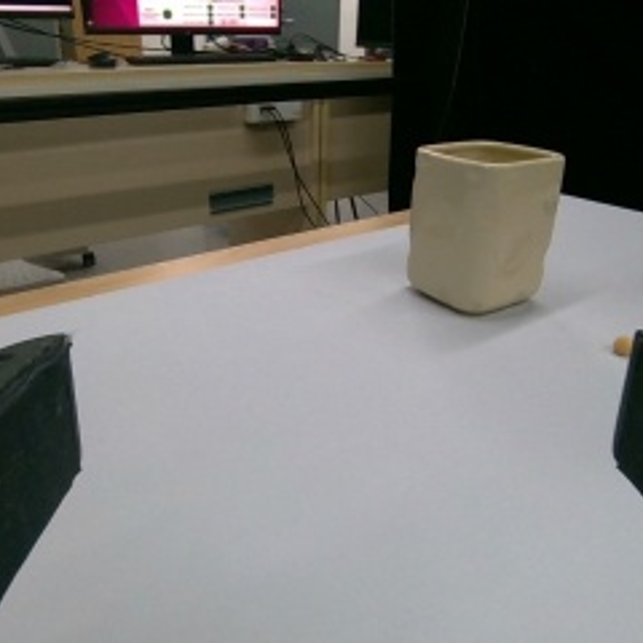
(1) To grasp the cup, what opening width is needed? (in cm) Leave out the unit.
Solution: 9.8
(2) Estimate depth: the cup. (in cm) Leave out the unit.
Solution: 37.1
